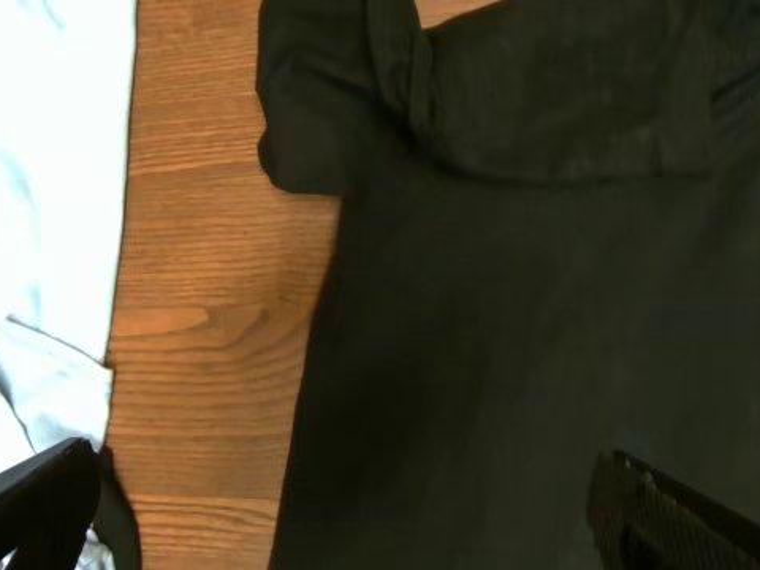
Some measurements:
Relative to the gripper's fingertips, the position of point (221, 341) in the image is higher.
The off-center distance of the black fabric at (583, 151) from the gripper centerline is 0.13 meters right.
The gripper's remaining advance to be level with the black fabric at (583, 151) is 0.22 meters.
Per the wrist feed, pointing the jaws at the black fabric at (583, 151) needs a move up.
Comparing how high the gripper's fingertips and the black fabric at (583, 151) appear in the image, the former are lower.
